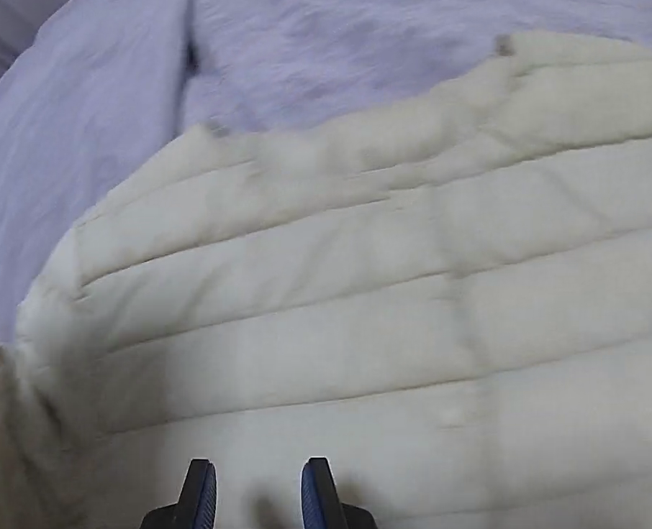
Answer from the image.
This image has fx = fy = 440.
The estimated distance from the cream puffer jacket located at (412, 302) to the spot at pixel (111, 308) is 13.7 cm.
The actual distance between the spot at pixel (242, 387) and the spot at pixel (420, 218) is close to 9.6 cm.
Seen from the camera, the cream puffer jacket located at (412, 302) lies at a depth of 15.5 cm.
The distance from the spot at pixel (532, 44) to the spot at pixel (459, 14) is 10.5 cm.
Measured from the camera, the farther of the spot at pixel (242, 387) and the spot at pixel (470, 468) is the spot at pixel (242, 387).
Measured in 3D, the distance from the spot at pixel (22, 425) to the spot at pixel (470, 468) is 19.4 cm.
From where the picture was taken, the spot at pixel (532, 44) is about 17.6 cm away.
The spot at pixel (459, 14) has a depth from the camera of 25.9 cm.
